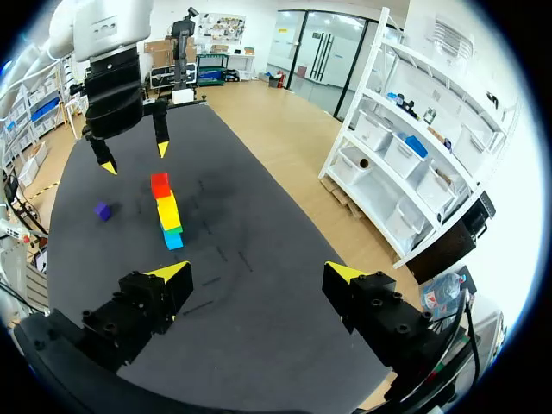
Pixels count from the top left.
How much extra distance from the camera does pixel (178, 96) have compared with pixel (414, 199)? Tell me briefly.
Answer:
Looks like 0.83 m.
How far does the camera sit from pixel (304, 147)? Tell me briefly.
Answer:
Roughly 1.99 m.
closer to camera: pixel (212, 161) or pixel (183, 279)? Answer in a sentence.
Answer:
Pixel (183, 279) is in front.
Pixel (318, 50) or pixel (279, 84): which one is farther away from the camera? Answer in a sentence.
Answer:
I think pixel (279, 84).
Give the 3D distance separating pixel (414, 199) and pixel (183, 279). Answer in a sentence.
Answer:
It comes to 1.37 m.
